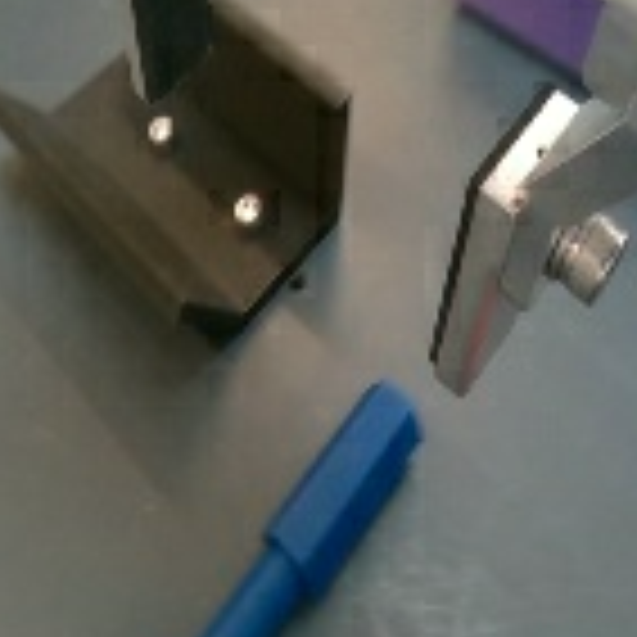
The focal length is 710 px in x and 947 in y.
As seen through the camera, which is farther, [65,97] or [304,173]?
[65,97]

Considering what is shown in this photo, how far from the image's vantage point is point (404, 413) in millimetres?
227

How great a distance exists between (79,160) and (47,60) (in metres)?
0.077

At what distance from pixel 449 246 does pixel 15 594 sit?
18.5cm

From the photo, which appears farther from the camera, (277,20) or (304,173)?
(277,20)

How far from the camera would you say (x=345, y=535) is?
0.215 m

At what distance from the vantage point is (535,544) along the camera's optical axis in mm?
232

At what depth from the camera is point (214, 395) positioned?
250 mm

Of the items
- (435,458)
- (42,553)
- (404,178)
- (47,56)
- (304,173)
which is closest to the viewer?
(42,553)

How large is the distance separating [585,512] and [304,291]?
0.374 ft

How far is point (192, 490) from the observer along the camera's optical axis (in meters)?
0.233

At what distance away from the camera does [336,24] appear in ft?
1.134

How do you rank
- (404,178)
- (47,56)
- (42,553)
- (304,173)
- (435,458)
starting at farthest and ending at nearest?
(47,56), (404,178), (304,173), (435,458), (42,553)

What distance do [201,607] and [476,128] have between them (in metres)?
0.196

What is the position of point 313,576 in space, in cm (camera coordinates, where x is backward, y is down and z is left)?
(-20.8, 5.7, 0.2)

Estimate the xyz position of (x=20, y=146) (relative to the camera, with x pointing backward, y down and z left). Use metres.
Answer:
(-0.252, -0.047, 0.110)

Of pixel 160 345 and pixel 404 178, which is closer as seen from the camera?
pixel 160 345

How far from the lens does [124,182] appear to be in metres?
0.284

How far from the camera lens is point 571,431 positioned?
251 millimetres

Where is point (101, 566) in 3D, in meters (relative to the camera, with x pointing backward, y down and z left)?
(-0.220, 0.060, 0.069)

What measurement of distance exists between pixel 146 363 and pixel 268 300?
4.9 centimetres

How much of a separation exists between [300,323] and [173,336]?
0.047 metres

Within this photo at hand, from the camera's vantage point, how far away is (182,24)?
0.169 meters
